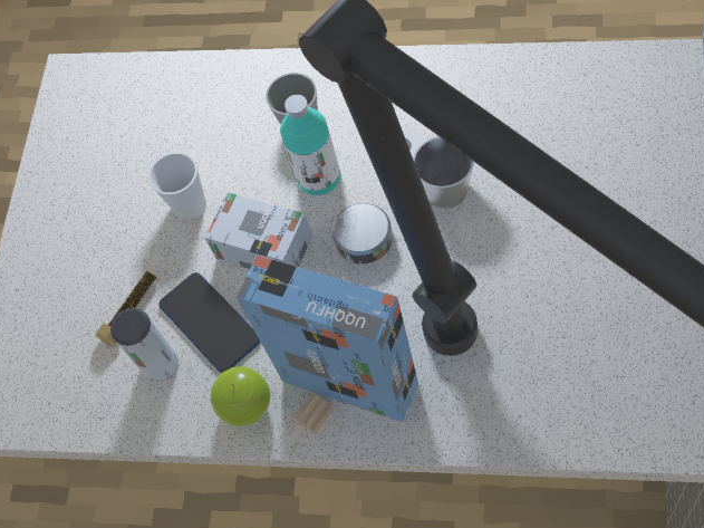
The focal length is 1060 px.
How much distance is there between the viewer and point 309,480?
81.92 inches

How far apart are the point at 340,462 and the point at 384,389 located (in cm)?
14.5

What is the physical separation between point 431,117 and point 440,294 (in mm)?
391

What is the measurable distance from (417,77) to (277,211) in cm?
57.7

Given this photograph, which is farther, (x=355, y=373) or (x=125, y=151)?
(x=125, y=151)

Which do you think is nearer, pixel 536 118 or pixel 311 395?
pixel 311 395

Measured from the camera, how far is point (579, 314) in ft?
4.703

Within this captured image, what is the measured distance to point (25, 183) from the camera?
167.1 cm

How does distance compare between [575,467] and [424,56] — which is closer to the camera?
[575,467]

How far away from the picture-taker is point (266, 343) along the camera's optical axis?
4.347 feet

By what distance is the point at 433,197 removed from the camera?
151.0cm

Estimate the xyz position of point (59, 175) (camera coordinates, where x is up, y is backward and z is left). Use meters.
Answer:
(0.137, -1.669, 0.456)

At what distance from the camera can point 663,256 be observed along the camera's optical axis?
0.899m

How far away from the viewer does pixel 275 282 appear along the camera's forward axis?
3.999 feet

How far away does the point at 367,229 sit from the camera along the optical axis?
59.16 inches

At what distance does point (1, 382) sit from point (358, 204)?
1.859ft

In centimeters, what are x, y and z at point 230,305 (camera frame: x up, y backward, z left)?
(-5.9, -151.0, 17.3)
